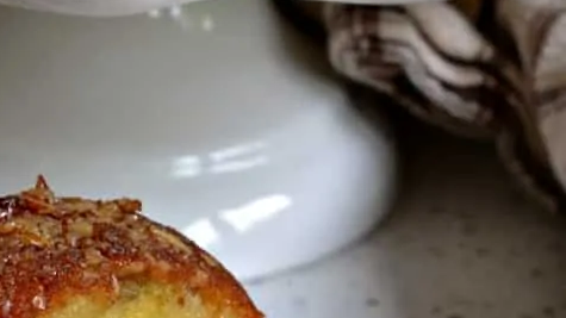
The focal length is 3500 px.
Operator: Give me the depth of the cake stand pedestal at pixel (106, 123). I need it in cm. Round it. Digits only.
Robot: 79
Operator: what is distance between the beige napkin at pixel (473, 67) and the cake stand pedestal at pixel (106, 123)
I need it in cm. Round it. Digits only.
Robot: 9
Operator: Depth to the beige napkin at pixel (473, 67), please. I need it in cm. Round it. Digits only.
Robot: 81
